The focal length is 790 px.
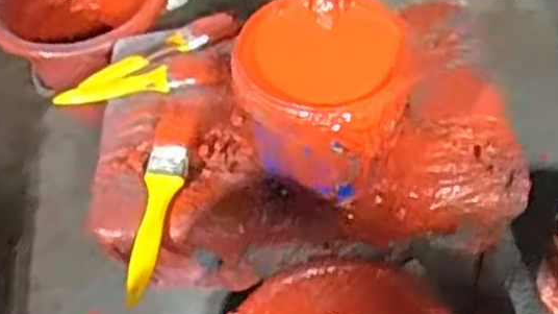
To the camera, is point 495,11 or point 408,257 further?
point 495,11

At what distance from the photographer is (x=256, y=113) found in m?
0.61

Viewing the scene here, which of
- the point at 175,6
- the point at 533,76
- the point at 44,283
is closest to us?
the point at 44,283

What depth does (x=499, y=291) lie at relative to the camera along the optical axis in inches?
31.69

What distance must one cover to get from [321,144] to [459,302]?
297 mm

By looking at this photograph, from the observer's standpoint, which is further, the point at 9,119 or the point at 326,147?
the point at 9,119

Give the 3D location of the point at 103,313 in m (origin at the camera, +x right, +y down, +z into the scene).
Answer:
(-0.184, 0.164, 0.831)

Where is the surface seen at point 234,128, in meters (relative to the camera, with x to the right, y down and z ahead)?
(-0.041, -0.026, 0.738)

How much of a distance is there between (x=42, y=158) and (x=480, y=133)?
0.56 metres

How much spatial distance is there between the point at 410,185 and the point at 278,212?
117 millimetres

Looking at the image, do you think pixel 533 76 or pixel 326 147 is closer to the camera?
pixel 326 147

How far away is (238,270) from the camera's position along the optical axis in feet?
2.44

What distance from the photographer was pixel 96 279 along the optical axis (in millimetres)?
858

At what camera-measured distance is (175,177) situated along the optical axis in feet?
2.29

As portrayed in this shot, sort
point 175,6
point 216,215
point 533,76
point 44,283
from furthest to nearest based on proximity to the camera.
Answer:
point 175,6, point 533,76, point 44,283, point 216,215

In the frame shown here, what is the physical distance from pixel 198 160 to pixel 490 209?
0.26 m

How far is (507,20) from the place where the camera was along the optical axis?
105.8cm

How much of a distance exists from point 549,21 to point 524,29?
0.04m

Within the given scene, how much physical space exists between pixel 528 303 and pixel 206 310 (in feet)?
1.09

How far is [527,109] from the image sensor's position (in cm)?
96.1

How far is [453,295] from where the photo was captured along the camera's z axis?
810 mm

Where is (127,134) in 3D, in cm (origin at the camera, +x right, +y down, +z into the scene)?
(-14.2, -2.1, 74.5)

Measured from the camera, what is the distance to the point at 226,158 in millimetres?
720
